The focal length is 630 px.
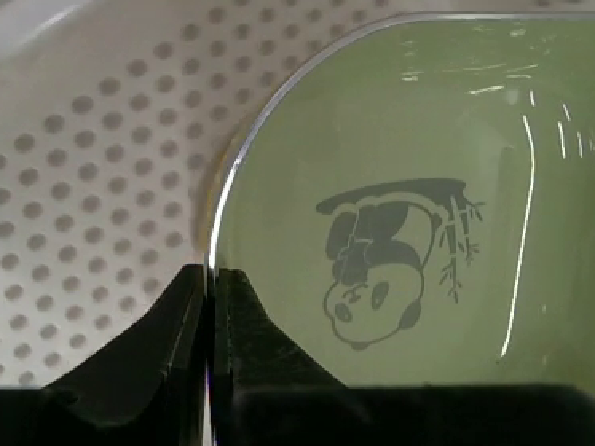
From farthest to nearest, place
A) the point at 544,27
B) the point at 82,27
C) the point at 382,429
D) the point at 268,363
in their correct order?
the point at 82,27, the point at 544,27, the point at 268,363, the point at 382,429

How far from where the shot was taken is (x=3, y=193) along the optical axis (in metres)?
0.208

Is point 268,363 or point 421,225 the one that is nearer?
point 268,363

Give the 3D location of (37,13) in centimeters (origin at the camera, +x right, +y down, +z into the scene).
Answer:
(-5.4, -4.4, 12.4)

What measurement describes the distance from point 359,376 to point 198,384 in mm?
75

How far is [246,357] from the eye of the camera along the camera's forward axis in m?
0.089

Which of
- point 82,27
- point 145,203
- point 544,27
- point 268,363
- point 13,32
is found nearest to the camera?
point 268,363

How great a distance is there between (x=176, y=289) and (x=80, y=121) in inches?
4.52

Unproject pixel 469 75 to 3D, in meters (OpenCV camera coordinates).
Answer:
(0.045, -0.039, 0.170)

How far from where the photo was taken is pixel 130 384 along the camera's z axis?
3.06 inches

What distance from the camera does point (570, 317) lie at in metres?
0.194

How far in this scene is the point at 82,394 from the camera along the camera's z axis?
73 millimetres

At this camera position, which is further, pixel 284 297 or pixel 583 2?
pixel 583 2

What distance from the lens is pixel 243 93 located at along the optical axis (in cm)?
24.1

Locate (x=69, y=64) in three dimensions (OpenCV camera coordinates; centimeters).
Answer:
(-7.7, -5.4, 20.4)

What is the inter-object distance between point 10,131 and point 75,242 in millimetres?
47

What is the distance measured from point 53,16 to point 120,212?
114mm

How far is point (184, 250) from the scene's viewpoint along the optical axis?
0.249 m

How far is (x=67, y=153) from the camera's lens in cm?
21.5

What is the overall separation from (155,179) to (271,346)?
15.2 centimetres

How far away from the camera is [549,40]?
167 mm

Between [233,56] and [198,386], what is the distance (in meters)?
0.152

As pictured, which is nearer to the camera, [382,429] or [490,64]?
[382,429]
